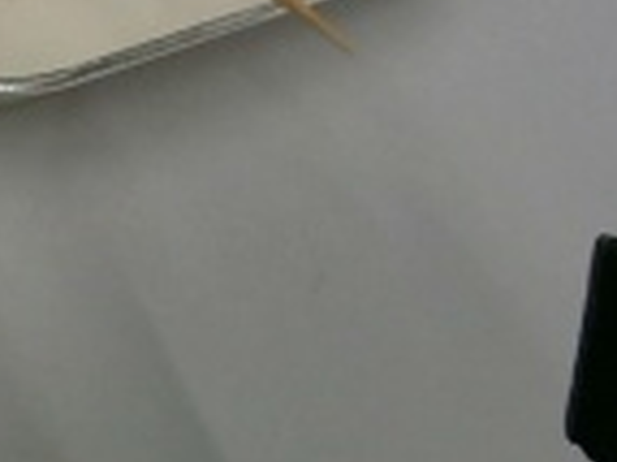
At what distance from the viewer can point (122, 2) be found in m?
0.167

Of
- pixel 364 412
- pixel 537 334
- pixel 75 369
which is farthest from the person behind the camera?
pixel 537 334

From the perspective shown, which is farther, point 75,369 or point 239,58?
point 239,58

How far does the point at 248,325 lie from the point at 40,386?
1.48 inches

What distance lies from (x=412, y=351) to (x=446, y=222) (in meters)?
0.030

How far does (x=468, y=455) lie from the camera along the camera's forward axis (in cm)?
17.1

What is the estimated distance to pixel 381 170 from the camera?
0.187m

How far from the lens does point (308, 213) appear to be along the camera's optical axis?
6.83 inches

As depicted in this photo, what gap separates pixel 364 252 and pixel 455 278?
2.0 centimetres

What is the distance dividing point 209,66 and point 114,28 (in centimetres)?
2.0

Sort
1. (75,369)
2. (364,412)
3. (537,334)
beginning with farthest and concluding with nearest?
(537,334) > (364,412) > (75,369)

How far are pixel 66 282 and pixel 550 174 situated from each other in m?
0.111

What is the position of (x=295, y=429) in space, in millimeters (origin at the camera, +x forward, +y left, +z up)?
(155, 3, -32)

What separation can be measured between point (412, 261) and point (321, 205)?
20 mm

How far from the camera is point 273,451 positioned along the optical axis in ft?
0.496

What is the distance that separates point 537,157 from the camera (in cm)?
21.1

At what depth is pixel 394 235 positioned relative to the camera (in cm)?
18.2

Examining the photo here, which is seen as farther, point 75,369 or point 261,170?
point 261,170

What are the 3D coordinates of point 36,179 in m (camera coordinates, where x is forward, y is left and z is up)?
(0.148, 0.044, 0.008)

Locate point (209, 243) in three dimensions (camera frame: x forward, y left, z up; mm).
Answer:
(160, 17, -2)

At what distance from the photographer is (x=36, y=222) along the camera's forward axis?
0.477 feet

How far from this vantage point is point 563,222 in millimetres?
206
